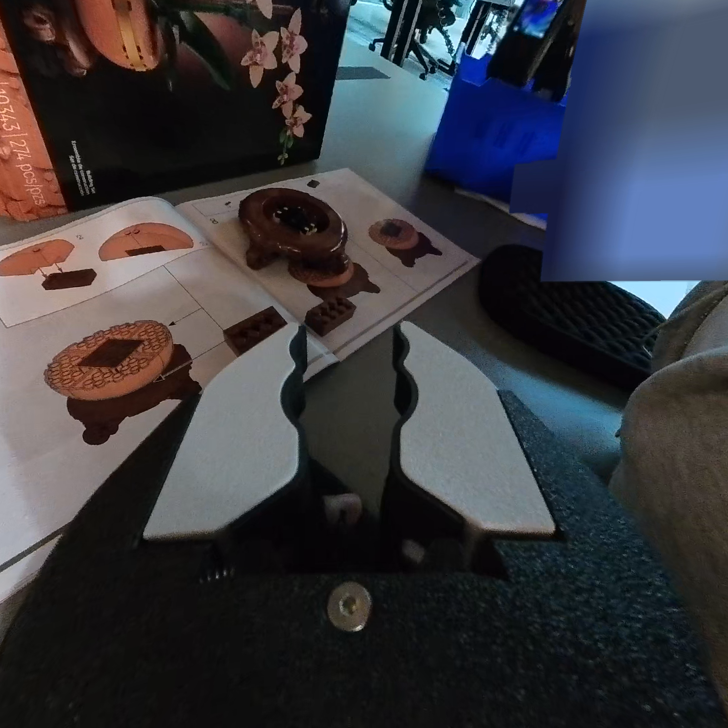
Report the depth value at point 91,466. approximately 151 mm
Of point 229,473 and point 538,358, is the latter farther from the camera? yes
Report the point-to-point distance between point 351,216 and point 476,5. approximately 4115 mm
